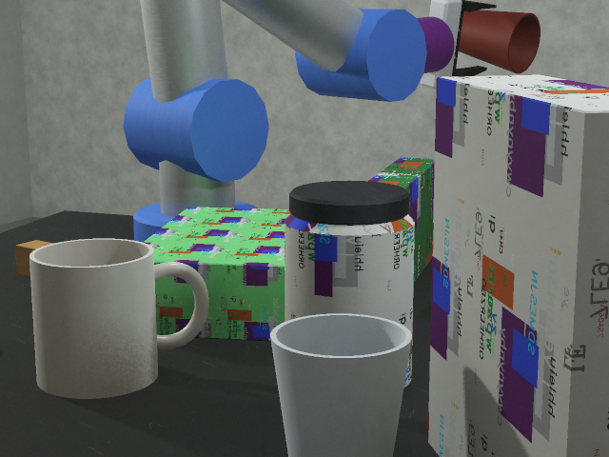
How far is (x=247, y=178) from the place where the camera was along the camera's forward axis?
373.8cm

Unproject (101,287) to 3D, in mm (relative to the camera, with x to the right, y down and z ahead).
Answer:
(-129, 37, 679)

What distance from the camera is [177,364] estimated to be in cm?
75.7

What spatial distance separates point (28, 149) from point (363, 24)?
10.692 ft

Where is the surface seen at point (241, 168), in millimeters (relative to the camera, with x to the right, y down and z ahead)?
(-63, -59, 1068)

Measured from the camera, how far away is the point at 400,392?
550mm

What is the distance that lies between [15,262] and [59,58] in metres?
3.15

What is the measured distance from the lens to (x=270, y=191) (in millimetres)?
3703

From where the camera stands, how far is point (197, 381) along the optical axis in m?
0.72

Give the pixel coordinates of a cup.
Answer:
(496, 35)

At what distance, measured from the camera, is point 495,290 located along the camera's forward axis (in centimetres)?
51.0

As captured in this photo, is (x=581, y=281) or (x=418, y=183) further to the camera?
(x=418, y=183)

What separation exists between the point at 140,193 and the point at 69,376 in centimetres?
333.1

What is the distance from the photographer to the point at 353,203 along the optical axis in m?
0.65

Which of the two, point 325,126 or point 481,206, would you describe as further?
point 325,126

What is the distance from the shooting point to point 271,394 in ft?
2.29

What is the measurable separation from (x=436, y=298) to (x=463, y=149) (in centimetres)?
9.6

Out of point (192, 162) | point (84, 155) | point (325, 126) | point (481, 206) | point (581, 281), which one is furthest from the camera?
point (84, 155)
